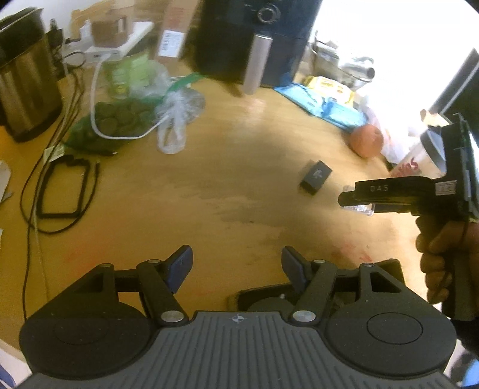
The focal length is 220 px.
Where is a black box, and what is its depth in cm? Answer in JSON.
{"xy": [315, 176], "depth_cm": 35.9}
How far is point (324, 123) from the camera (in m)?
0.473
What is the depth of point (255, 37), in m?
0.321
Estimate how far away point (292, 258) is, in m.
0.120
